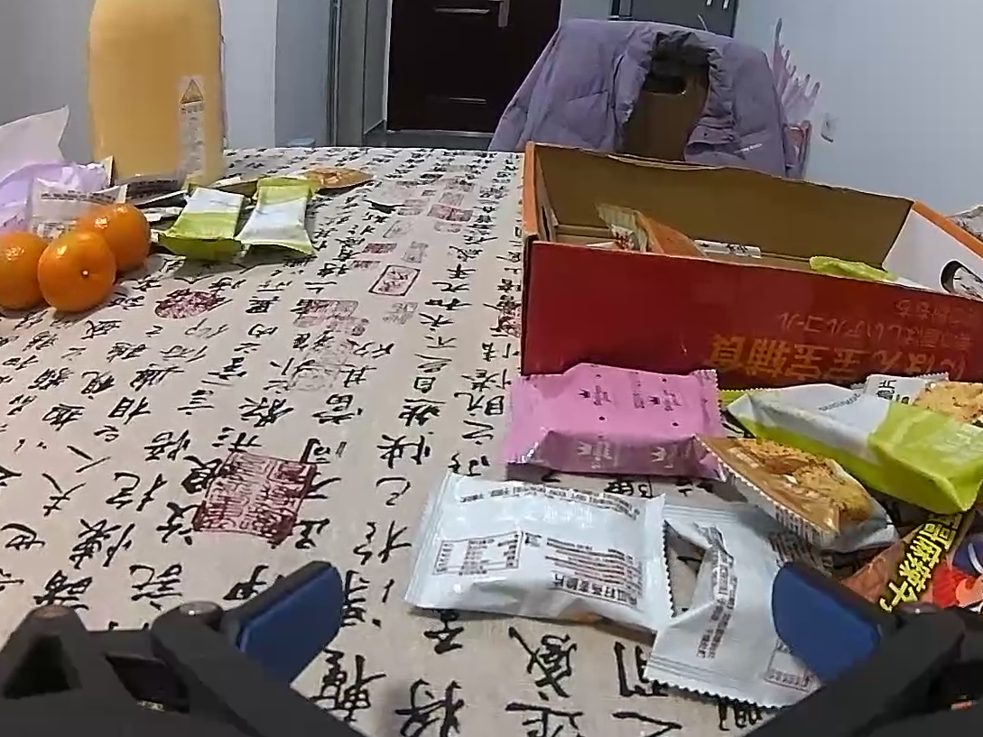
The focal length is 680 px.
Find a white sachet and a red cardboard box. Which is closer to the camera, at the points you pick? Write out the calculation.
White sachet: pixel (507, 548), depth ≈ 20.5 cm
Red cardboard box: pixel (747, 311), depth ≈ 29.8 cm
Compare the depths: 20.5 < 29.8
Answer: white sachet
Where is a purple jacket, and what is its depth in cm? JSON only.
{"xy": [577, 96], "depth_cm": 120.4}
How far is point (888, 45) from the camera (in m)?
1.48
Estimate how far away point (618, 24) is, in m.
1.19
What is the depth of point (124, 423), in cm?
25.4
